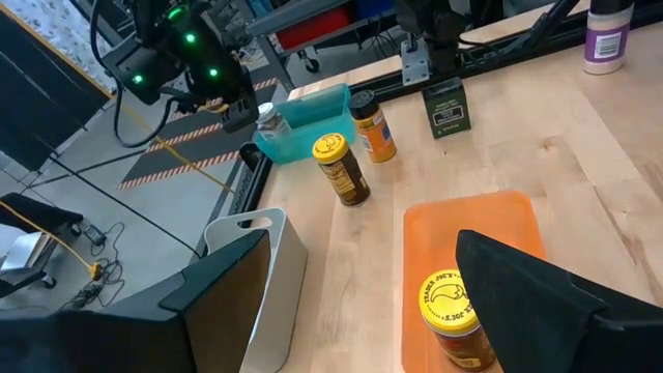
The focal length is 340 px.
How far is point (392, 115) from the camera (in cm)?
63.0
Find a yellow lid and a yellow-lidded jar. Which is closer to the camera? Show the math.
Yellow lid: pixel (448, 310), depth ≈ 24.4 cm
Yellow-lidded jar: pixel (333, 151), depth ≈ 44.5 cm
Compare the depths: 24.4 < 44.5
Answer: yellow lid
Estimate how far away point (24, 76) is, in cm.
404.0
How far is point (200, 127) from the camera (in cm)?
316.7
